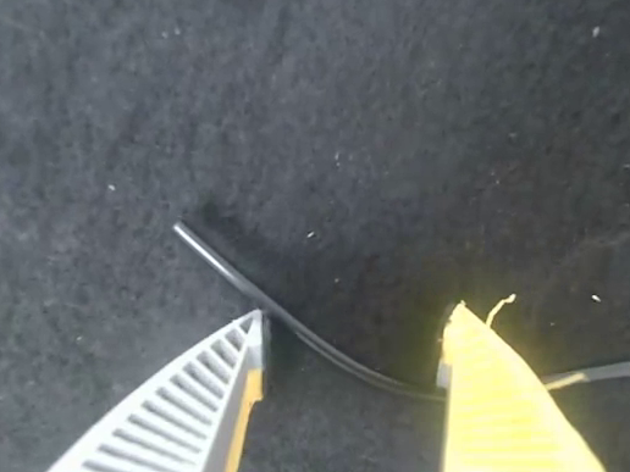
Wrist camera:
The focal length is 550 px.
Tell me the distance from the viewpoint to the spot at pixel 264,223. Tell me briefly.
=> It's roughly 0.119 m from the lens.
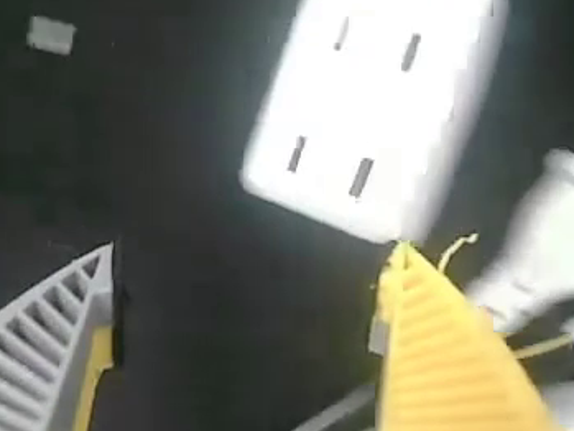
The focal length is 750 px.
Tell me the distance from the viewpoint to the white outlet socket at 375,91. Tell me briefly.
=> It's roughly 0.122 m from the lens.
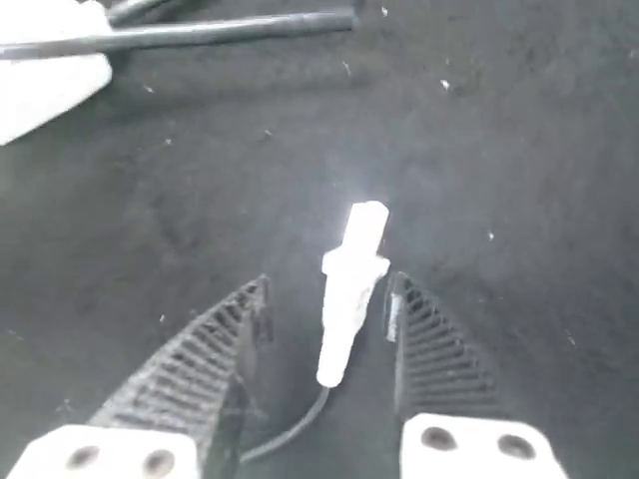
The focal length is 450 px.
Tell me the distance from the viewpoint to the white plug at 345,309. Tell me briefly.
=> It's roughly 0.134 m from the lens.
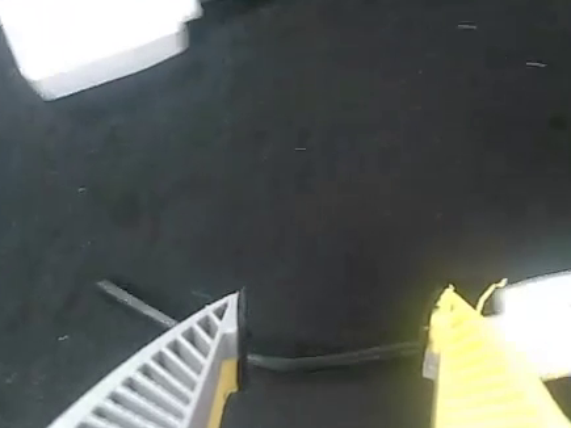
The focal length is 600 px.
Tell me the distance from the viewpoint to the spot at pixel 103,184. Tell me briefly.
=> It's roughly 0.204 m from the lens.
